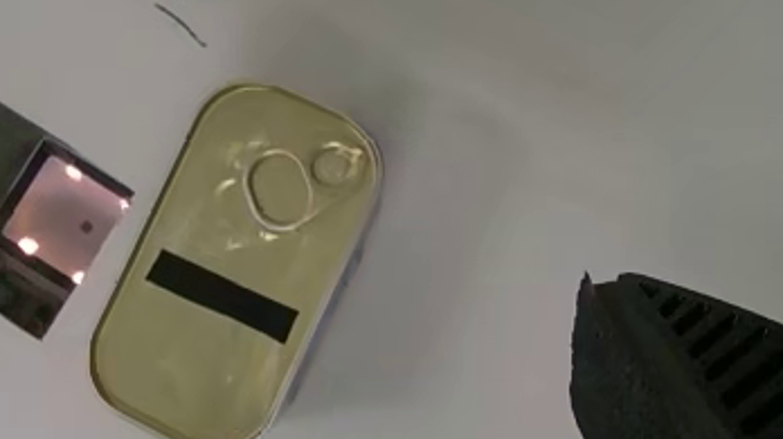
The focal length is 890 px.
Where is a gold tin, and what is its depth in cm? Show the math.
Position in the image: (250, 242)
Edges: (158, 433), (316, 105)
Apparent size = √((316 - 158)² + (433 - 105)²) = 364 px
Real size ≈ 10.0 cm
Distance = focal length · real size / apparent size = 890 · 10.0 / 364 = 24.5 cm
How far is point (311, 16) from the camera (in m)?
0.297
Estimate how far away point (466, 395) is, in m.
0.281
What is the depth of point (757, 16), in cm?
28.2
